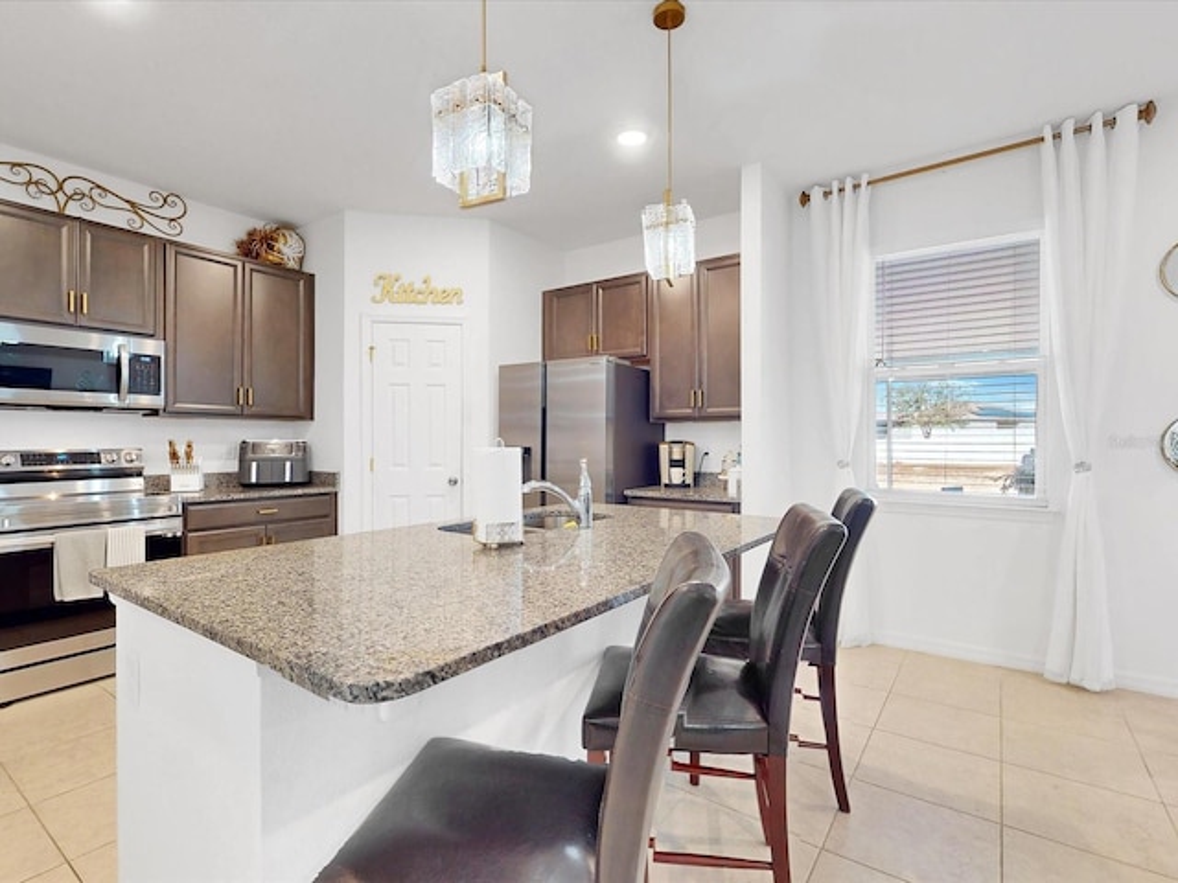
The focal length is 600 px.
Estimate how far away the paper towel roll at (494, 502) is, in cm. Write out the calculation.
Edge pixels: (498, 444), (500, 546)
Actual size ≈ 27.4 cm
Size in the image = √((500 - 498)² + (546 - 444)²) = 102 px
Depth = focal length · actual size / size in the image = 600 · 27.4 / 102 = 161.2 cm
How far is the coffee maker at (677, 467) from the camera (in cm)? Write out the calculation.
Edge pixels: (677, 441), (677, 487)
Actual size ≈ 30.5 cm
Size in the image = 487 - 441 = 46 px
Depth = focal length · actual size / size in the image = 600 · 30.5 / 46 = 397.8 cm
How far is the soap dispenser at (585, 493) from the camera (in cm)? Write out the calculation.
Edge pixels: (584, 458), (584, 529)
Actual size ≈ 24.3 cm
Size in the image = 529 - 458 = 71 px
Depth = focal length · actual size / size in the image = 600 · 24.3 / 71 = 205.4 cm
